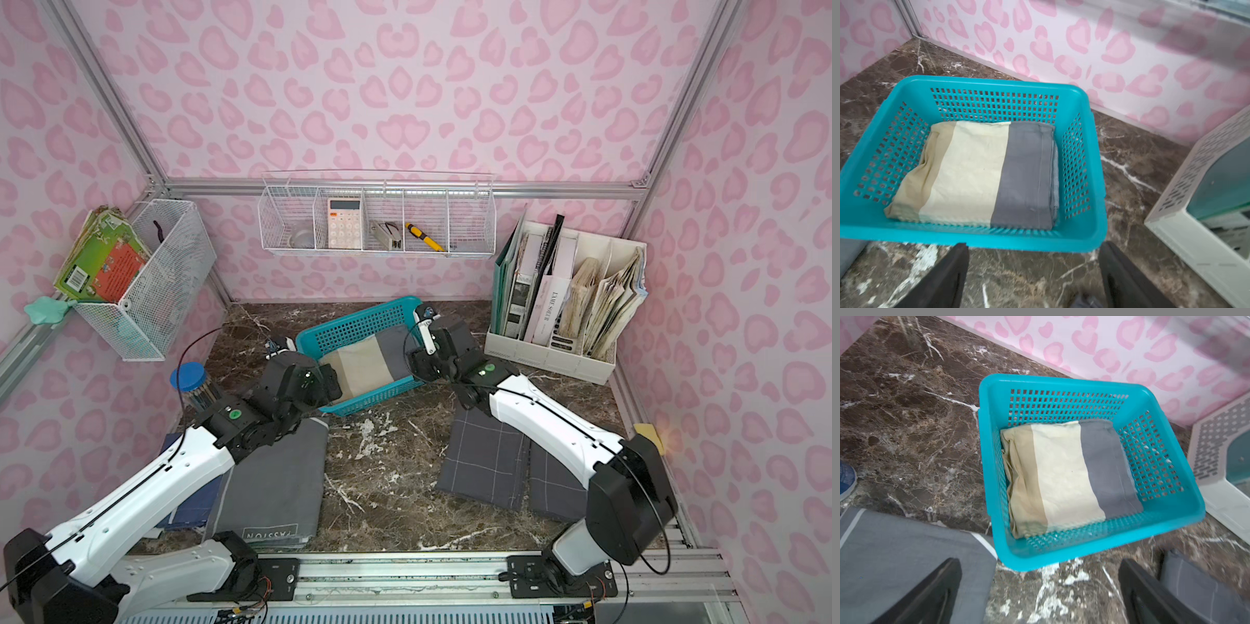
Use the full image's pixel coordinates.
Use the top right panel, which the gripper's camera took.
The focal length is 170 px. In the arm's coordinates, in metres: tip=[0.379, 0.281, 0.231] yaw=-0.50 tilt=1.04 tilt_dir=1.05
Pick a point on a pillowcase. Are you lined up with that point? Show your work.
Pillowcase: pixel (979, 173)
Spot straight below the gripper: (1028, 267)
Error right in the picture ≈ -0.096 m
Error up in the picture ≈ 0.141 m
Picture right, in the arm's axes = (cos(yaw), sin(yaw)) = (cos(-0.50), sin(-0.50)) = (0.878, -0.479)
Picture up, in the arm's axes = (-sin(yaw), cos(yaw)) = (0.479, 0.878)
Move = error right × picture right + error up × picture up = -0.096 × (0.878, -0.479) + 0.141 × (0.479, 0.878) = (-0.017, 0.170) m
New position = tip + move = (0.379, 0.281) + (-0.017, 0.170) = (0.362, 0.451) m
Length of the move = √((-0.017)² + 0.170²) = 0.171 m
Lined up (within 0.02 m)? 0.171 ≥ 0.02, so no
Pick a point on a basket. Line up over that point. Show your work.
Basket: pixel (989, 82)
Spot straight below the gripper: (1028, 267)
Error right in the picture ≈ -0.079 m
Error up in the picture ≈ 0.275 m
Picture right, in the arm's axes = (cos(yaw), sin(yaw)) = (cos(-0.50), sin(-0.50)) = (0.878, -0.479)
Picture up, in the arm's axes = (-sin(yaw), cos(yaw)) = (0.479, 0.878)
Move = error right × picture right + error up × picture up = -0.079 × (0.878, -0.479) + 0.275 × (0.479, 0.878) = (0.062, 0.279) m
New position = tip + move = (0.379, 0.281) + (0.062, 0.279) = (0.441, 0.560) m
Length of the move = √(0.062² + 0.279²) = 0.286 m
Lined up to begin with (within 0.02 m)? 0.286 ≥ 0.02, so no
